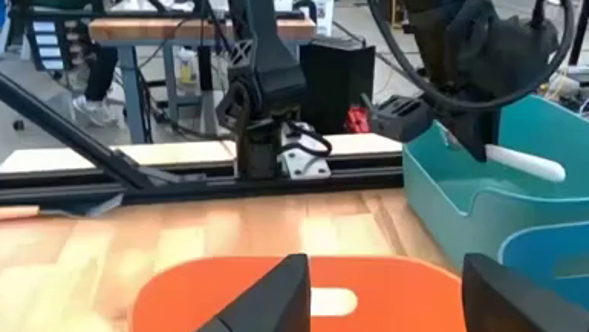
Q1. what depth is pixel [288, 162] at
Measure in cm. Digits only.
A1. 63.0

Q2. Report the depth value at pixel [401, 266]. Measure in cm. Digits only.
A2. 28.3

Q3. Give the depth of pixel [476, 135] relative to the camera. Measure in cm. Digits only.
A3. 43.8

Q4. Estimate depth: pixel [219, 201]. Measure in cm. Digits only.
A4. 59.5

Q5. Pixel [141, 303] and pixel [282, 65]: which is further from the camera?
A5. pixel [282, 65]

